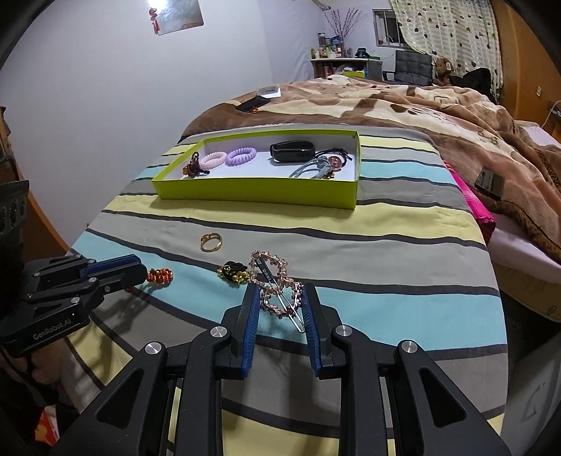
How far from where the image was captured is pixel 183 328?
14.1 centimetres

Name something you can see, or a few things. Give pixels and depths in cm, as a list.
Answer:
- rose-gold hair clip (276, 284): 12.6 cm

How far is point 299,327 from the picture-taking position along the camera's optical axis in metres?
0.123

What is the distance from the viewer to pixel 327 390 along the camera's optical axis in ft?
0.322

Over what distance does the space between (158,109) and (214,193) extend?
1.478 meters

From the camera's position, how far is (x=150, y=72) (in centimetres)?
101.3

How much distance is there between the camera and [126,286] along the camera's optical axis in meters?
0.133

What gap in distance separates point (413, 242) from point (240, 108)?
0.901 metres

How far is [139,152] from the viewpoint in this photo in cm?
124.2

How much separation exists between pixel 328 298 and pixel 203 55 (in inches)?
73.86

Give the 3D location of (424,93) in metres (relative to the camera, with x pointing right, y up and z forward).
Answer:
(0.797, 0.757, 0.835)

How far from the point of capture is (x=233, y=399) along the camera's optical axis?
0.098 metres

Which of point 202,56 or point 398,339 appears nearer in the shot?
point 398,339

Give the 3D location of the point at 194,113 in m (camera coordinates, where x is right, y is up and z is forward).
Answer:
(-0.664, 0.894, 1.425)

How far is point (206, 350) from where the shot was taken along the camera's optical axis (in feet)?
0.207

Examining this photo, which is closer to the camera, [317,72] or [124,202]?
[124,202]

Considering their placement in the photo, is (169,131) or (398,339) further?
(169,131)

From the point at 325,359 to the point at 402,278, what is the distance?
0.368 feet
